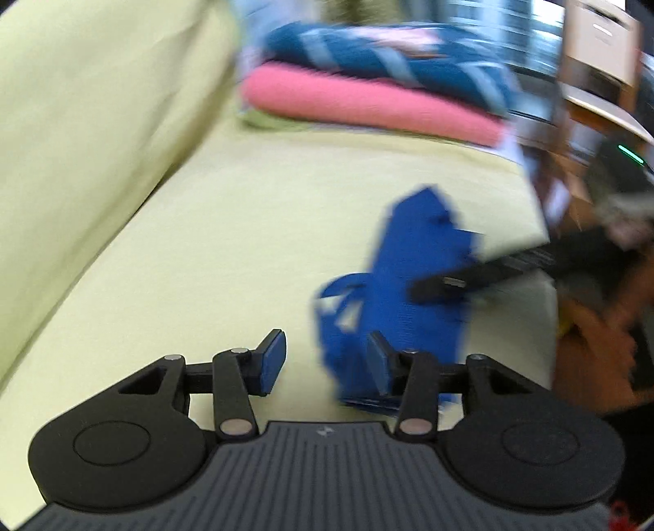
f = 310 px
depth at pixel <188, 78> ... 0.392 meters
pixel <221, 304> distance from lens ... 0.245 meters
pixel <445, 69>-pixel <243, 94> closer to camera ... pixel <445, 69>
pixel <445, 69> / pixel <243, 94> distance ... 0.367 meters
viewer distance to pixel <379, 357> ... 0.112 meters
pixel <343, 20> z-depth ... 0.646 meters
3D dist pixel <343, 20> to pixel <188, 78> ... 0.527 meters
